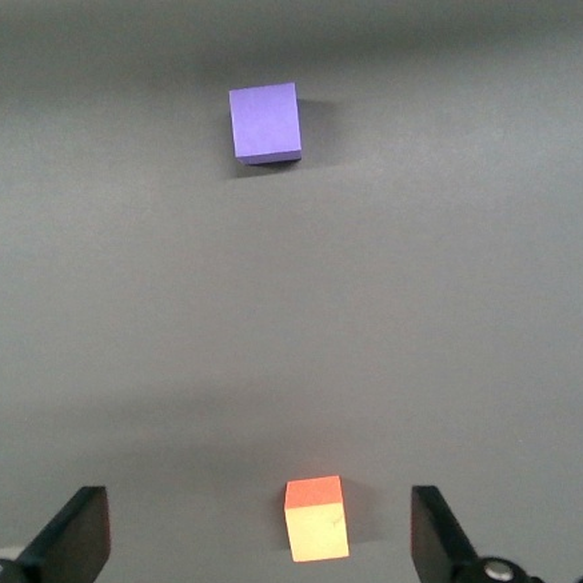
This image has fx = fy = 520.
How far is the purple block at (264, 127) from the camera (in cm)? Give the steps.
Real size ≈ 6.6 cm
Edges: (231, 130), (301, 124)
Size in the image = √((301 - 231)² + (130 - 124)²) = 70 px
Distance from the camera = focal length · real size / size in the image = 520 · 6.6 / 70 = 49.0 cm
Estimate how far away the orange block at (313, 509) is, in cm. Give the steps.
Real size ≈ 8.3 cm
Edges: (310, 479), (320, 559)
Size in the image = √((320 - 310)² + (559 - 479)²) = 81 px
Distance from the camera = focal length · real size / size in the image = 520 · 8.3 / 81 = 53.3 cm
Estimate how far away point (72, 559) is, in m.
0.129
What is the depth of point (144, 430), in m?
0.594
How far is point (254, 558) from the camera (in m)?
0.616
